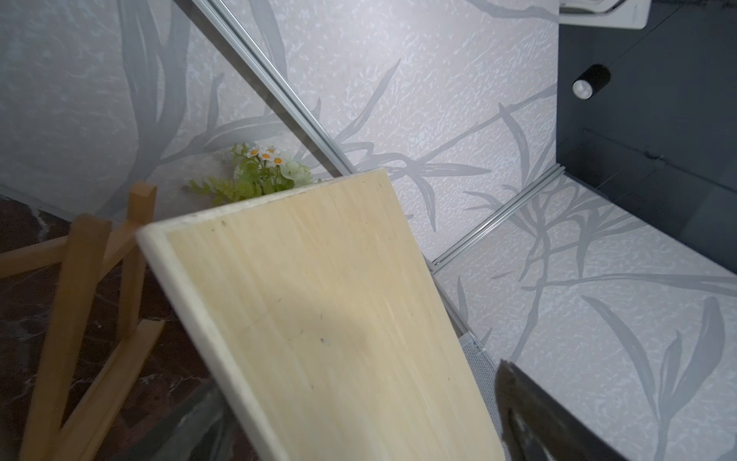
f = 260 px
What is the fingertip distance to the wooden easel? 21.5 cm, roughly.
